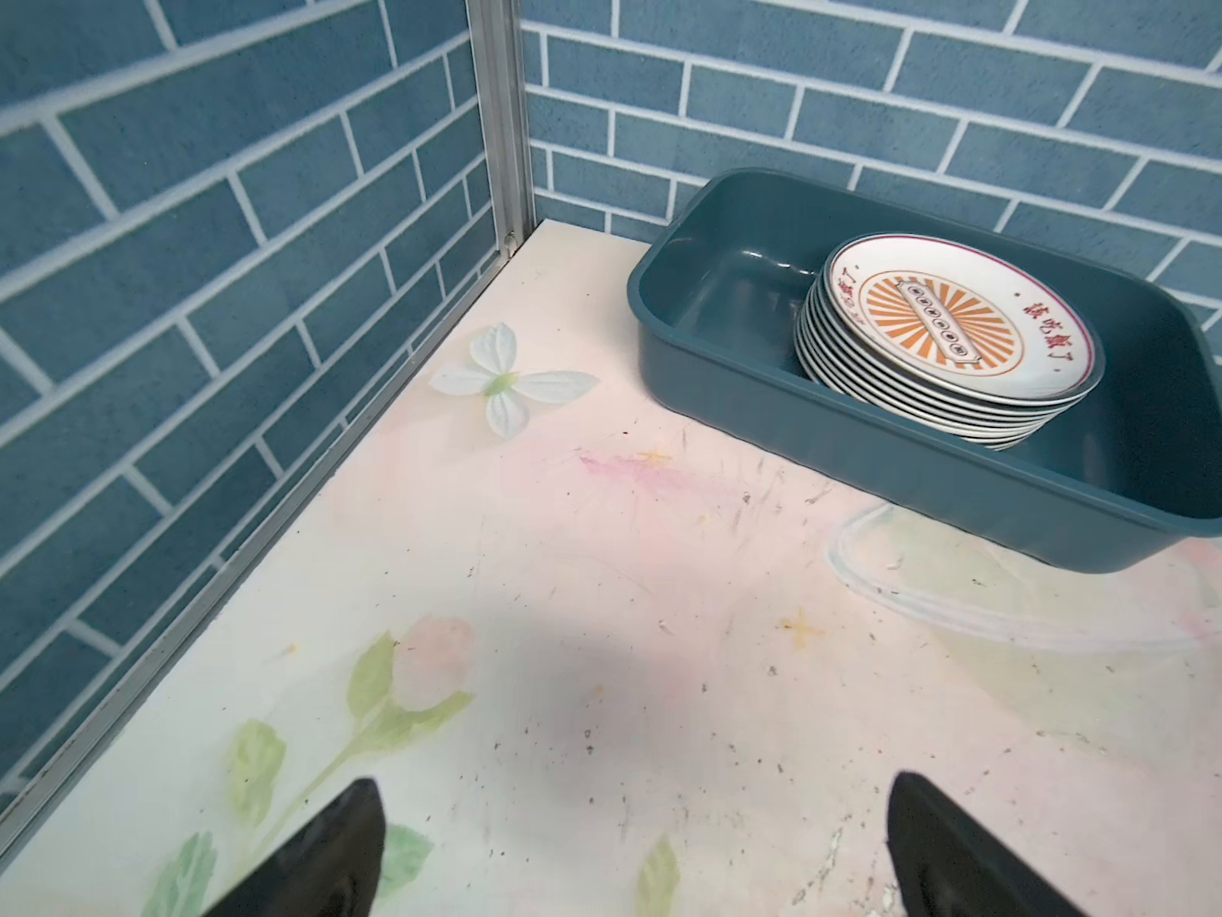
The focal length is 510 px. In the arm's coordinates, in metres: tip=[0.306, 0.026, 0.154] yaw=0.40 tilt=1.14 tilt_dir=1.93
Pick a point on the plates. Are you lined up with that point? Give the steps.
Plates: pixel (959, 332)
Spot straight below the gripper: (593, 878)
Offset right in the image ~ 0.235 m
Offset up in the image ~ 0.282 m
Image right, in the arm's axes = (cos(yaw), sin(yaw)) = (cos(0.40), sin(0.40)) = (0.921, 0.389)
Image up, in the arm's axes = (-sin(yaw), cos(yaw)) = (-0.389, 0.921)
Move = offset right * image right + offset up * image up = 0.235 * (0.921, 0.389) + 0.282 * (-0.389, 0.921) = (0.107, 0.351) m
Target = tip + move = (0.306, 0.026) + (0.107, 0.351) = (0.413, 0.377) m
Distance to move = sqrt(0.107**2 + 0.351**2) = 0.367 m
Lined up (within 0.02 m)? 0.367 >= 0.02, so no
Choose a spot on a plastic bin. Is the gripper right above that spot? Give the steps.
Plastic bin: pixel (910, 468)
Spot straight below the gripper: (593, 878)
Offset right in the image ~ 0.169 m
Offset up in the image ~ 0.174 m
Image right, in the arm's axes = (cos(yaw), sin(yaw)) = (cos(0.40), sin(0.40)) = (0.921, 0.389)
Image up, in the arm's axes = (-sin(yaw), cos(yaw)) = (-0.389, 0.921)
Move = offset right * image right + offset up * image up = 0.169 * (0.921, 0.389) + 0.174 * (-0.389, 0.921) = (0.088, 0.226) m
Target = tip + move = (0.306, 0.026) + (0.088, 0.226) = (0.394, 0.252) m
Distance to move = sqrt(0.088**2 + 0.226**2) = 0.243 m
Lined up (within 0.02 m)? 0.243 >= 0.02, so no
